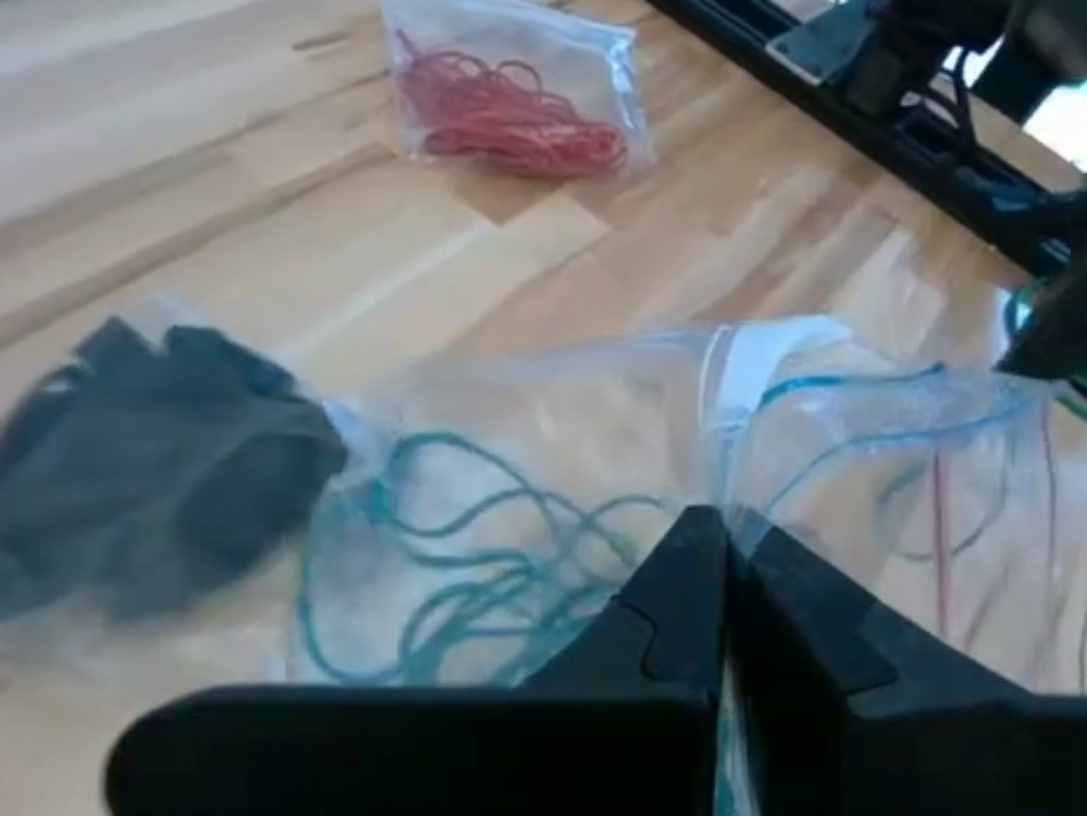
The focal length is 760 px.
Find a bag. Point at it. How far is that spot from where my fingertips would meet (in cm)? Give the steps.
Where the fingertips would meet: at (699, 545), depth ≈ 11.0 cm
Bag: at (515, 80), depth ≈ 44.1 cm
Forward = object depth − fingertip depth = 44.1 − 11.0 = 33.1 cm
Right of the fingertips ≈ -7.7 cm
Down from the fingertips ≈ -21.3 cm
Distance = √(forward² + right² + down²) = √(33.1² + (-7.7)² + (-21.3)²) = 40.1 cm
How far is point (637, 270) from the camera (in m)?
0.42
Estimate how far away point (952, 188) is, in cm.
53.2
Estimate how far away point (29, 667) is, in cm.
23.8
